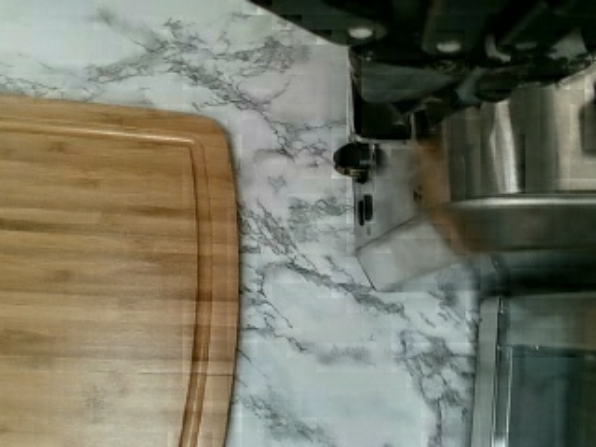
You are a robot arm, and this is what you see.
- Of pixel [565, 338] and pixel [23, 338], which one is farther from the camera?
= pixel [23, 338]
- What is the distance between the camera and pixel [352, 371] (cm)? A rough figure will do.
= 39
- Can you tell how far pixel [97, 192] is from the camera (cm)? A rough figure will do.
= 37
